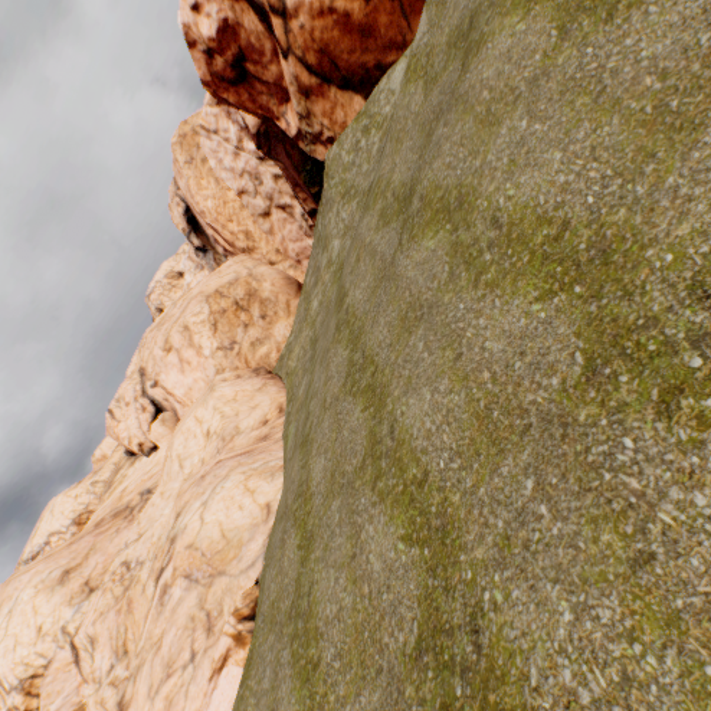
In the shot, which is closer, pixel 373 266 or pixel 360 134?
pixel 373 266

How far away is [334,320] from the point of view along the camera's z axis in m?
13.5

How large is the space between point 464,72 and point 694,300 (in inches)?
270

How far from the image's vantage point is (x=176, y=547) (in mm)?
15321

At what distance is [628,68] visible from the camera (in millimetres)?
4422

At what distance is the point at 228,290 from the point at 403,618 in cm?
3026

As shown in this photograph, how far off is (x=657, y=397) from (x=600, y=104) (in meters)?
3.29

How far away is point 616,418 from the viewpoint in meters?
3.22

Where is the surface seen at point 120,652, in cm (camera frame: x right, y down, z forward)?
(-757, 961, 1503)

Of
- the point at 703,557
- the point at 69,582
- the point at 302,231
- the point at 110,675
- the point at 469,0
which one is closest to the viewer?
the point at 703,557

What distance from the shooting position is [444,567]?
451cm

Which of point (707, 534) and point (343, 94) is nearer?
point (707, 534)

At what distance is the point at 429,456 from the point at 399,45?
2036 centimetres

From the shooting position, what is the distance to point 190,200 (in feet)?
240

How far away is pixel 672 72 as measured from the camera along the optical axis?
3.92m

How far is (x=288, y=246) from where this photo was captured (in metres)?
65.7

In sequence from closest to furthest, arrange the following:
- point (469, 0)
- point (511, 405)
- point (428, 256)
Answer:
point (511, 405) < point (428, 256) < point (469, 0)

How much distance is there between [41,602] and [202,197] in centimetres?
5605

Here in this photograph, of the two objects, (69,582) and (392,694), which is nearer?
(392,694)

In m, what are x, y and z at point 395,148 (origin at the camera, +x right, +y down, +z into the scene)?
(1.08, -5.49, 12.32)

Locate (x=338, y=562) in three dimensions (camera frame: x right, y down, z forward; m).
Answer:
(-0.23, 2.98, 6.62)

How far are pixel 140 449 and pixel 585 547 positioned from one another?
41849mm

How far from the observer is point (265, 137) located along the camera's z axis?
36421mm
